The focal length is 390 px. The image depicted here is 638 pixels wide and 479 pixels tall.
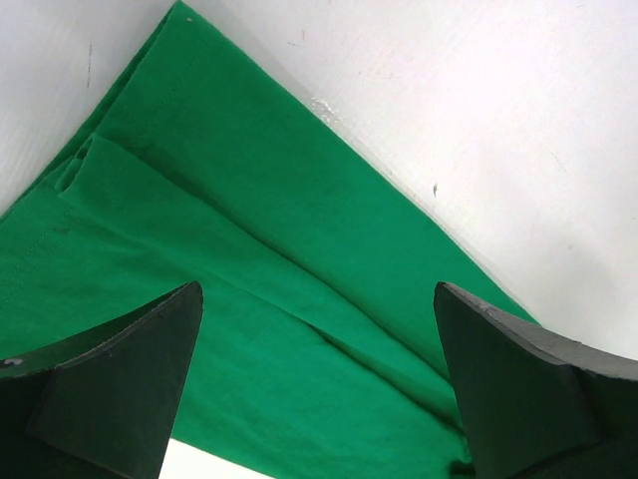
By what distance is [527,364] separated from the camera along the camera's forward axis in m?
0.08

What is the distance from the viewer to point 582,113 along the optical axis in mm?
229

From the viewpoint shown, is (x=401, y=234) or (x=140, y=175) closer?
(x=140, y=175)

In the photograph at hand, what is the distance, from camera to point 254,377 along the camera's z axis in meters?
0.23

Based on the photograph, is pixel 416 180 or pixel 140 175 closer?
pixel 140 175

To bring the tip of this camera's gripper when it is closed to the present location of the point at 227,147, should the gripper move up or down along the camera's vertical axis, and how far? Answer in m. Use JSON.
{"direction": "up", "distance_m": 0.061}

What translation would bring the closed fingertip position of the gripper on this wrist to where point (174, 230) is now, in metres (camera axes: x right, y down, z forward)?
(-0.063, -0.023, 0.031)

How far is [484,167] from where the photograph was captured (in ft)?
0.74

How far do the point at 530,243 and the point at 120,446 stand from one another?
263mm

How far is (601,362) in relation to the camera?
0.236 ft

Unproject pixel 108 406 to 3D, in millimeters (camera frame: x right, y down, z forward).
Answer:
(-45, 36, 85)

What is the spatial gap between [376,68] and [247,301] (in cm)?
13.6

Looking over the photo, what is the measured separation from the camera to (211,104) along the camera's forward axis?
6.69 inches

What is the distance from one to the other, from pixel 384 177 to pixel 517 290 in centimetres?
14.6

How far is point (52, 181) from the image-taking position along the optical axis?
0.534 ft

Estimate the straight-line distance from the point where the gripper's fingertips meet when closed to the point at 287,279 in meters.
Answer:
0.06

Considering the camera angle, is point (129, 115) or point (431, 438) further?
point (431, 438)

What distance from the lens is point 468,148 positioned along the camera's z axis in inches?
8.57

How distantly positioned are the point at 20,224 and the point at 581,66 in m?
0.29

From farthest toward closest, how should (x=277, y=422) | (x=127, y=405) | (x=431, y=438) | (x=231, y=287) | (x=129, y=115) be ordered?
(x=431, y=438) → (x=277, y=422) → (x=231, y=287) → (x=129, y=115) → (x=127, y=405)

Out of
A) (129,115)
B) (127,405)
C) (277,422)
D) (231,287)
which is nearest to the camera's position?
(127,405)

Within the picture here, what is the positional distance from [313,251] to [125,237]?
0.09 m

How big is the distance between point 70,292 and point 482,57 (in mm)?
234

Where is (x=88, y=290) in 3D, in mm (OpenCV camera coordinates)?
(-107, 23, 184)

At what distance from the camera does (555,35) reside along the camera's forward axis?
0.669 feet

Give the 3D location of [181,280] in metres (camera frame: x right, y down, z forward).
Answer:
(-0.066, 0.019, 0.196)

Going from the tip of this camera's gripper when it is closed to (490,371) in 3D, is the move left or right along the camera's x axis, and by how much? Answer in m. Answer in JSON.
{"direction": "right", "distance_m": 0.047}
